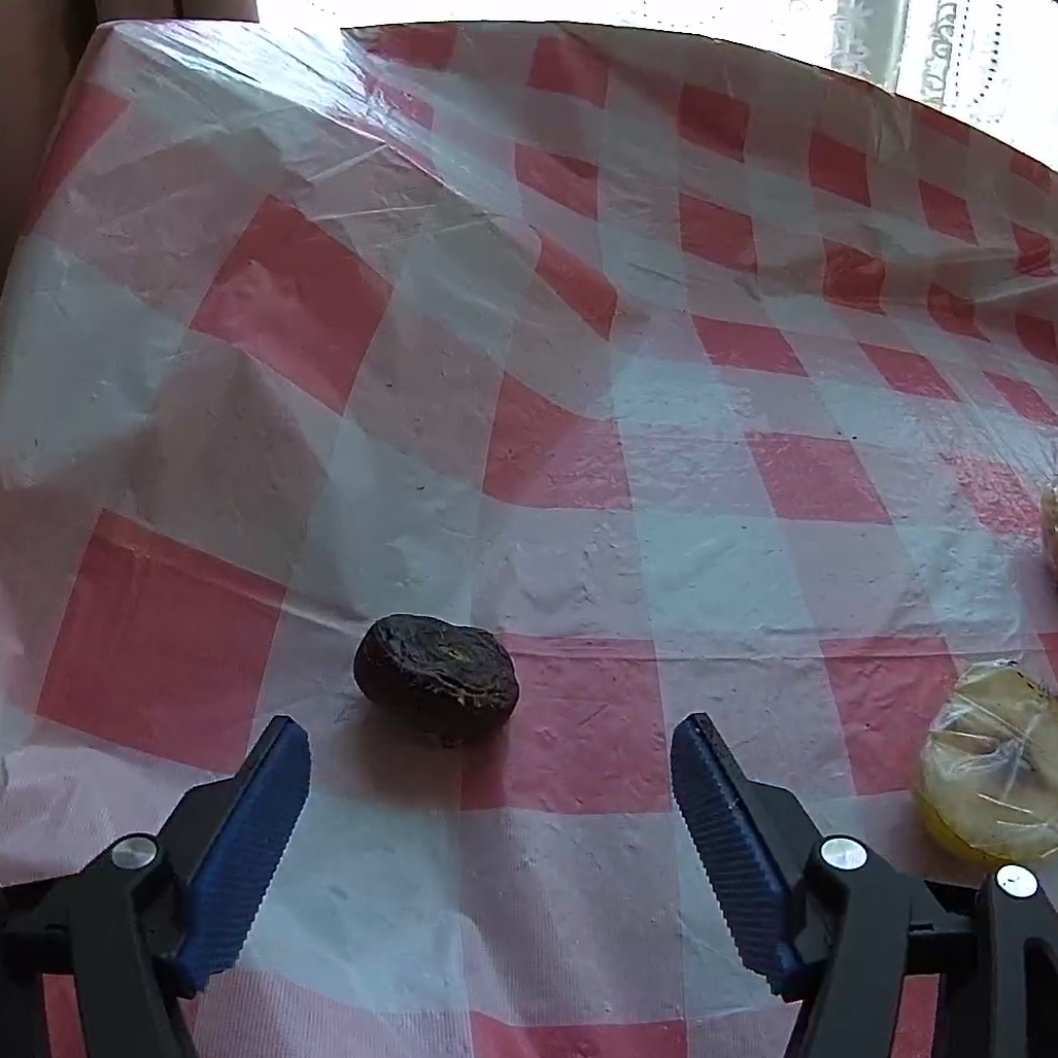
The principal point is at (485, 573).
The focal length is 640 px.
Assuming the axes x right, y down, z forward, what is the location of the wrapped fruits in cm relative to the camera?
13.8, 5.6, 12.3
